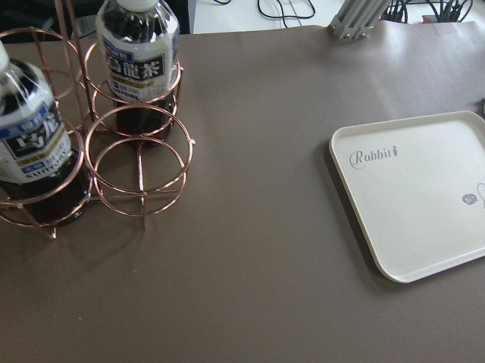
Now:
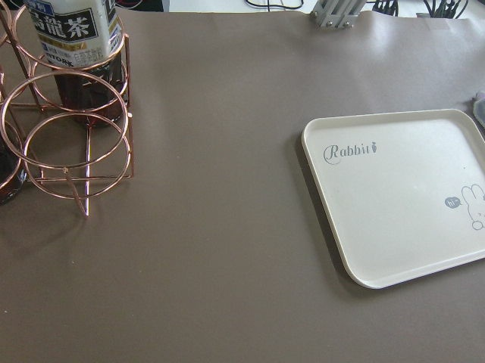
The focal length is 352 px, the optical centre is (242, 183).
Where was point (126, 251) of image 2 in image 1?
[183, 258]
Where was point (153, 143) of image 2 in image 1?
[197, 158]
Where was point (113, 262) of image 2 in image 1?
[173, 268]
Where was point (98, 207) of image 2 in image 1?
[153, 220]
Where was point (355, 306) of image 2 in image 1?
[387, 299]
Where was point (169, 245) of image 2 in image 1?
[219, 251]
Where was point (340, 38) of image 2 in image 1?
[357, 48]
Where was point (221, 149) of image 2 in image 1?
[257, 160]
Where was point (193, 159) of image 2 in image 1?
[233, 171]
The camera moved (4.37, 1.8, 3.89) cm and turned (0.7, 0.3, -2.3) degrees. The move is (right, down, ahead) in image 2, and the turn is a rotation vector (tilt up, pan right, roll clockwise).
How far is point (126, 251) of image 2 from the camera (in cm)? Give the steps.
Same point in image 1: (183, 258)
Lens distortion: small
With the camera's turn undone = (183, 258) rotated by (-0.7, -0.3, 2.3) degrees = (178, 260)
Disparity in x = 178 - 126 = 52 px
Pixels from centre = 178 - 242 = -64 px
Depth = (focal length * move right - pixels from centre * move ahead) / disparity = (352 * 4.37 - (-64) * 3.89) / 52 = (1538.24 - (-248.96)) / 52 = 1787.2 / 52 = 34.4 cm
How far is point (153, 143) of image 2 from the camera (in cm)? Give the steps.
Same point in image 1: (197, 158)
Lens distortion: small
With the camera's turn undone = (197, 158) rotated by (-0.7, -0.3, 2.3) degrees = (196, 160)
Disparity in x = 196 - 153 = 43 px
Pixels from centre = 196 - 242 = -46 px
Depth = (focal length * move right - pixels from centre * move ahead) / disparity = (352 * 4.37 - (-46) * 3.89) / 43 = (1538.24 - (-178.94)) / 43 = 1717.18 / 43 = 39.9 cm
